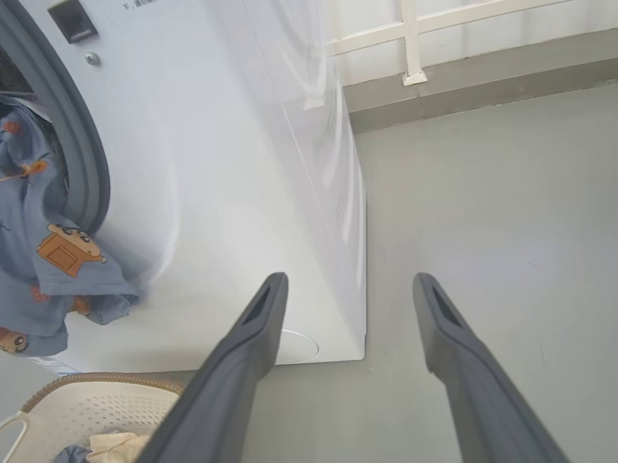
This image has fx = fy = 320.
sensor-to-spot at pixel (366,170) distance ... 80 centimeters
the grey gasket seen at (73,129)-the white railing seen at (408,44) closer to camera ... the grey gasket
the low grey ledge seen at (540,71) depth ... 76 centimeters
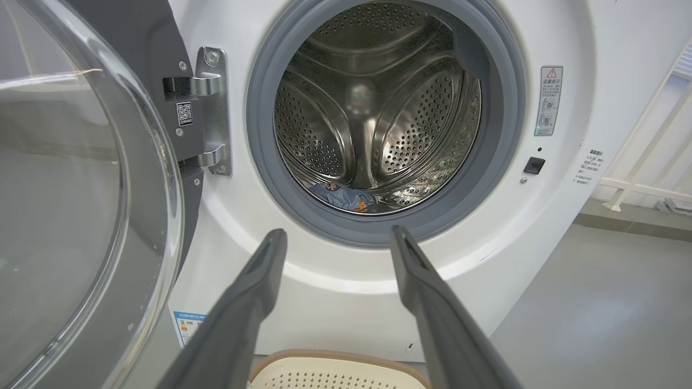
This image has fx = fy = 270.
sensor-to-spot at pixel (426,280) distance ... 7 centimeters
the spot at pixel (383,240)-the spot at pixel (367,139) closer to camera ... the spot at pixel (383,240)
the perforated steel drum seen at (373,108) depth ... 62 centimeters
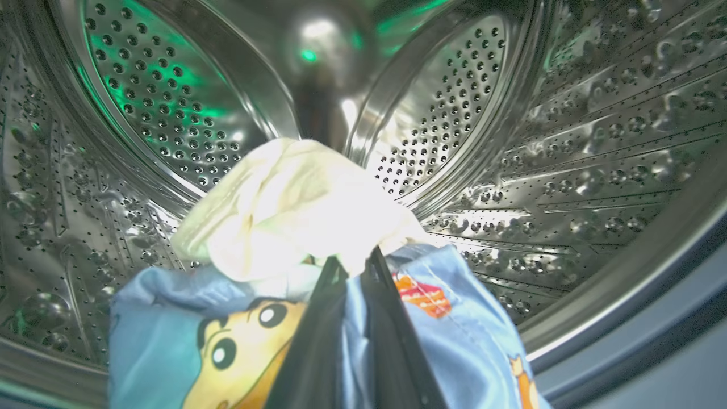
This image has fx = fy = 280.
sensor-to-spot at pixel (555,354) distance ... 15 centimeters
the spot at pixel (462,229) depth ... 35 centimeters
